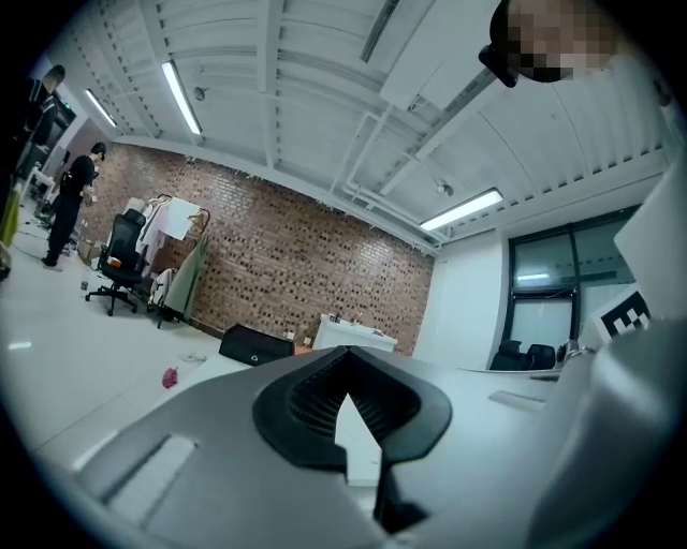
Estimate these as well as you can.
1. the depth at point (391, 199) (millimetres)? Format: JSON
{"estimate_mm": 2474}
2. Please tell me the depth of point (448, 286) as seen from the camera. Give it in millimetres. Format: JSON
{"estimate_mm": 2472}
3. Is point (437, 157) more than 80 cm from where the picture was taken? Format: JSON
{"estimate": true}
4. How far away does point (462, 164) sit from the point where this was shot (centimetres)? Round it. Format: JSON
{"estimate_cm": 142}
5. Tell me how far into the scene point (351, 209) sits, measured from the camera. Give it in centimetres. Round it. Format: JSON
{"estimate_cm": 248}
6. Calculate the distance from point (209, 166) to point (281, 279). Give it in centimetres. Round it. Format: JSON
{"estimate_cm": 229}
